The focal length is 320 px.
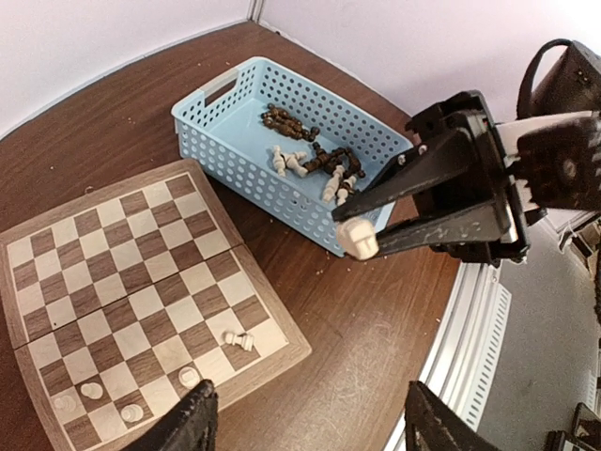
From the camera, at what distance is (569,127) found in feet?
0.283

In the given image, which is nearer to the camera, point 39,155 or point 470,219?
point 470,219

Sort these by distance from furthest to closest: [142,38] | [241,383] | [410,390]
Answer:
[142,38], [241,383], [410,390]

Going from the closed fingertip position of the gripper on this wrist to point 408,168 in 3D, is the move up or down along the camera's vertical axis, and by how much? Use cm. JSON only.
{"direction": "up", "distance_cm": 8.5}

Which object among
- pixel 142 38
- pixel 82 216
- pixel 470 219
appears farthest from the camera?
pixel 142 38

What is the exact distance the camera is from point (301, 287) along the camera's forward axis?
0.378 meters

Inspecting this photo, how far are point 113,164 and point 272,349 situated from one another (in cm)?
32.4

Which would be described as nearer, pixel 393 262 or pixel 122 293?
pixel 122 293

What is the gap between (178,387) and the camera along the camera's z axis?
10.12 inches

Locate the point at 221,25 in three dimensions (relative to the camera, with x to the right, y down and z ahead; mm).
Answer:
(-219, -518, 648)

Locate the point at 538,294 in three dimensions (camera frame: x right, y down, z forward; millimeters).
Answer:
(463, 121, 517)

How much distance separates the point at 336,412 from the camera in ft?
1.028

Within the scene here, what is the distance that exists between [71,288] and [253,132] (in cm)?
34.3

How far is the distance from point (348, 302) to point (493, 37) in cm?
60.2

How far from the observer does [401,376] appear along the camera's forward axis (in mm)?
357

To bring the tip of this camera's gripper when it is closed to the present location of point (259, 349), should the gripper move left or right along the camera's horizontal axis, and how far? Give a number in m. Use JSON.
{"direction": "left", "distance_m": 0.051}

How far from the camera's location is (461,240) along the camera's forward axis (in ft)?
0.476

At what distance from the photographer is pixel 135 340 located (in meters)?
0.263

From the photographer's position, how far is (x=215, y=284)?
319 millimetres

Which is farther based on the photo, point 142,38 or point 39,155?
point 142,38

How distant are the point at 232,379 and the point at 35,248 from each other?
0.265m

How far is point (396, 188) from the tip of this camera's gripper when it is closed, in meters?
0.099

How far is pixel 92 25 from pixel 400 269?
0.652 metres

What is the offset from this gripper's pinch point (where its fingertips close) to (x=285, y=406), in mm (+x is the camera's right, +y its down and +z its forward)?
(-27, 129, 208)

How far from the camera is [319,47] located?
72.5cm

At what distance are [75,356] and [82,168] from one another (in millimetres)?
257

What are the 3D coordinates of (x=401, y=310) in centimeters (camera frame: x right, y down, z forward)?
(12.4, 10.2, 40.5)
